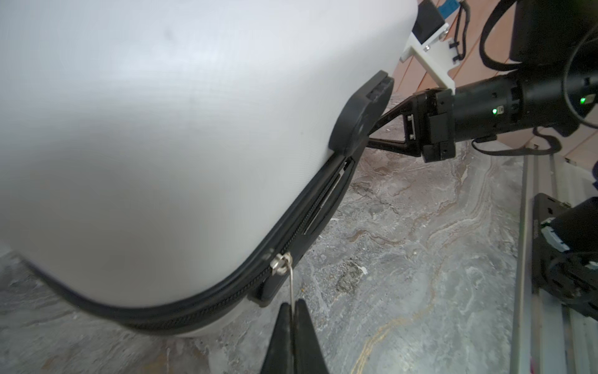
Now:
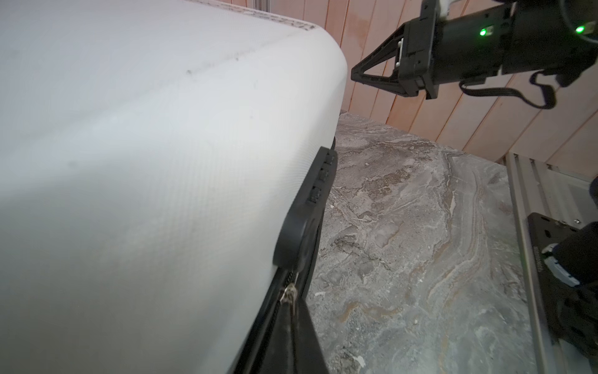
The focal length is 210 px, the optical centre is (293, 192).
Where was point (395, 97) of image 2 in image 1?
[425, 74]
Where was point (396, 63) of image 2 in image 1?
moved
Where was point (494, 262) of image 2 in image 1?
[493, 225]
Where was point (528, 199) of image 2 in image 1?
[539, 183]
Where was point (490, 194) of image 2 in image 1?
[503, 173]
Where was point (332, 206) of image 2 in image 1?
hidden
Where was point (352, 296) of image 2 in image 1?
[362, 226]
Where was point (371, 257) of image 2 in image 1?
[382, 202]
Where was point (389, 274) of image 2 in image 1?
[396, 216]
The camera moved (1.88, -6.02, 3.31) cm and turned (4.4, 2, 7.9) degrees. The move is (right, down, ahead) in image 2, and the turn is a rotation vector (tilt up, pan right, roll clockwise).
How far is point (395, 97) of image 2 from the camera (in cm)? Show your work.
In image 1: (425, 74)
Lens distortion: small, but non-square pixels can throw off triangulation
Depth by eye ≈ 57.3 cm
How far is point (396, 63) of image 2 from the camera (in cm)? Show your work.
In image 1: it moved, so can't triangulate
Depth by eye ≈ 24.9 cm
